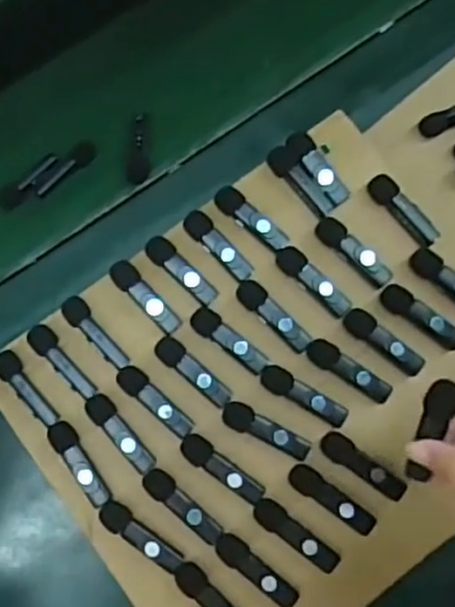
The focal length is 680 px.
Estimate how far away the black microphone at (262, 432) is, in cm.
48.0
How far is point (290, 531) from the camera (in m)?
0.465
